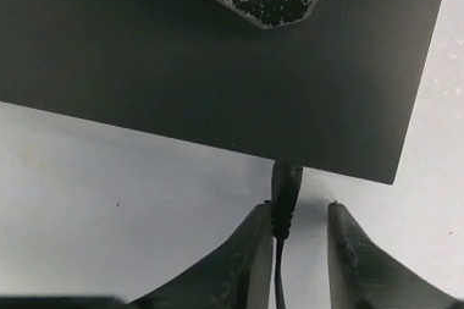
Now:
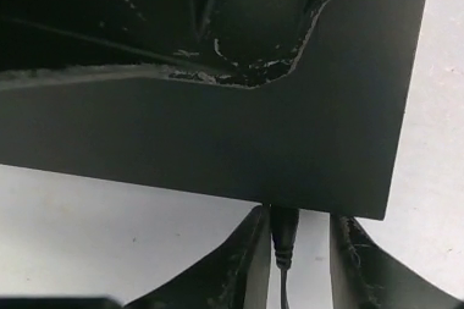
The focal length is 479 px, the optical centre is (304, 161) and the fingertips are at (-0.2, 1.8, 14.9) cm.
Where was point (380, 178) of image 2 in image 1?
[393, 140]
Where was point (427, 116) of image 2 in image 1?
[437, 89]
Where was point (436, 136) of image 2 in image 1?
[445, 110]
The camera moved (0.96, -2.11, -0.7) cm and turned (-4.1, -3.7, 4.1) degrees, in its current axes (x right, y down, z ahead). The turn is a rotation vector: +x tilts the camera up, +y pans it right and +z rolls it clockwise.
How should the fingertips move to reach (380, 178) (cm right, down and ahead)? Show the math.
Match in image 1: (393, 140)
Lens distortion: small
Corrected for the turn = (393, 140) rotated by (4.1, 3.7, -4.1) degrees = (423, 97)
Shift in y = 97 - 178 = -81 px
Pixels from centre = 97 - 161 = -64 px
Depth = (focal length × move down - pixels from centre × move ahead) / shift = (479 × (-2.11) - (-64) × (-0.7)) / (-81) = (-1010.69 - 44.8) / (-81) = -1055.49 / (-81) = 13.0 cm
Right of the camera = (x - centre x) × depth / focal length = (380 - 304) × 13.0 / 479 = 2.1 cm
Down from the camera = (y - centre y) × depth / focal length = (178 - 161) × 13.0 / 479 = 0.5 cm
From the fingertips = (right, down, depth) - fingertips = (2.1, 0.5, 13.0) - (-0.2, 1.8, 14.9) = (2.3, -1.3, -1.9) cm
Would closing now pinch that exact spot? no
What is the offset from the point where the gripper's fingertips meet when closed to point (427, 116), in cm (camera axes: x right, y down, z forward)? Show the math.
Match in image 1: (437, 89)
Lens distortion: small
Corrected for the turn = (437, 89) rotated by (4.1, 3.7, -4.1) degrees = (466, 41)
Shift in y = 41 - 116 = -75 px
Pixels from centre = 41 - 161 = -120 px
Depth = (focal length × move down - pixels from centre × move ahead) / shift = (479 × (-2.11) - (-120) × (-0.7)) / (-75) = (-1010.69 - 84) / (-75) = -1094.69 / (-75) = 14.6 cm
Right of the camera = (x - centre x) × depth / focal length = (427 - 304) × 14.6 / 479 = 3.7 cm
Down from the camera = (y - centre y) × depth / focal length = (116 - 161) × 14.6 / 479 = -1.4 cm
From the fingertips = (right, down, depth) - fingertips = (3.7, -1.4, 14.6) - (-0.2, 1.8, 14.9) = (3.9, -3.2, -0.3) cm
Would closing now pinch that exact spot? no
